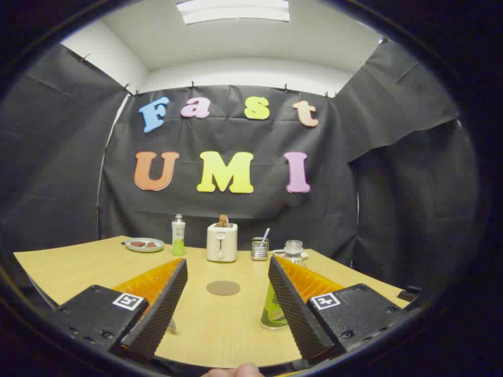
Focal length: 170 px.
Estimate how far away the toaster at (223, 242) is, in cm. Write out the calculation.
Actual size ≈ 12.1 cm
Opposite edges: (207, 242), (237, 242)
Apparent size = 237 − 207 = 30 px
Distance = focal length × actual size ÷ apparent size = 170 × 12.1 ÷ 30 = 68.6 cm
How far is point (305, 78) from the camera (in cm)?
116.9
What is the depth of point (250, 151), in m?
1.053
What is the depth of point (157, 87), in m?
1.249
